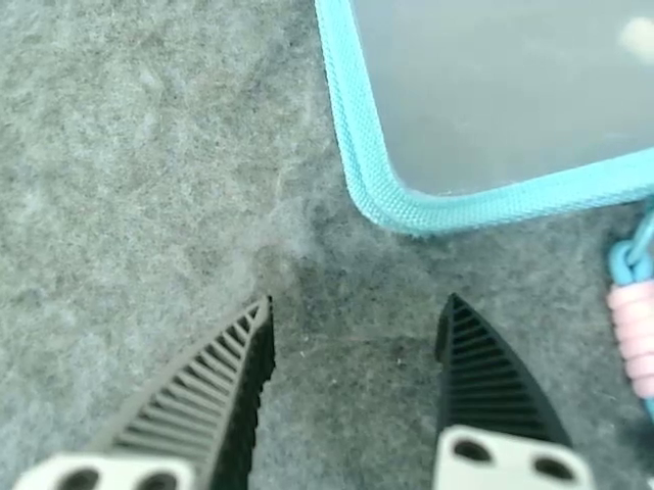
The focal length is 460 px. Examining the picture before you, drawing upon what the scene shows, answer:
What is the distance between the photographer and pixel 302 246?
15.4 centimetres

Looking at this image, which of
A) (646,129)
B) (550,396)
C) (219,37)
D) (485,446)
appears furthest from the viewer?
(219,37)

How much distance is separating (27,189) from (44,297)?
42mm

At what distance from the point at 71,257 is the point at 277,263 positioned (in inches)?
2.80

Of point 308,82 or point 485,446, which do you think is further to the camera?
point 308,82

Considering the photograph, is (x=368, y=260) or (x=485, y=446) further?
(x=368, y=260)

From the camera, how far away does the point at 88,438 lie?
142 mm

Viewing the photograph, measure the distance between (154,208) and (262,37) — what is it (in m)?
0.078

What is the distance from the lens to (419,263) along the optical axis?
0.490 ft

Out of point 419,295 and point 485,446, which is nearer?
point 485,446

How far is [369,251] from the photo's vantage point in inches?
5.98

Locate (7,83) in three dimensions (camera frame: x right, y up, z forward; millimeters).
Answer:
(-126, 65, 182)

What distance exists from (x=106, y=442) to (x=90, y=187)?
11.1 cm

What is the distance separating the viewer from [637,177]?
13.9 centimetres

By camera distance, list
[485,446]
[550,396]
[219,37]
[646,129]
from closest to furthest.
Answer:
[485,446], [550,396], [646,129], [219,37]

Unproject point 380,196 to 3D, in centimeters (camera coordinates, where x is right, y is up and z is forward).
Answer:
(1.7, 1.6, 14.2)

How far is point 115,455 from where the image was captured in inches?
3.03

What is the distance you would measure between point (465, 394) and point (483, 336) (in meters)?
0.021

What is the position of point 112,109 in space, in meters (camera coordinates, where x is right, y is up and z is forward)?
(-0.080, 0.052, 0.174)

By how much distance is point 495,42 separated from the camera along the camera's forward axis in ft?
0.559

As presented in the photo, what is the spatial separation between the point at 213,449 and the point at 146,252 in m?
0.093

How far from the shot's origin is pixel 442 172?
6.22 inches

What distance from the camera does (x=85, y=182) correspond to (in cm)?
16.6
